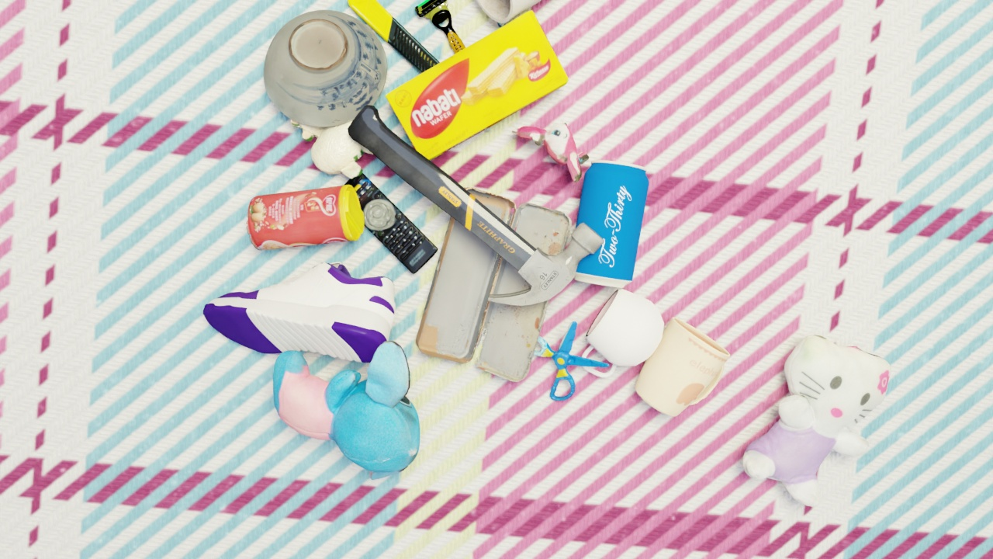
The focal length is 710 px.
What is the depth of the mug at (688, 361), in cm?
89.7
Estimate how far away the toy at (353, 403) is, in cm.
82.6
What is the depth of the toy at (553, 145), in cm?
86.5
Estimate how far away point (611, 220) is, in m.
0.83
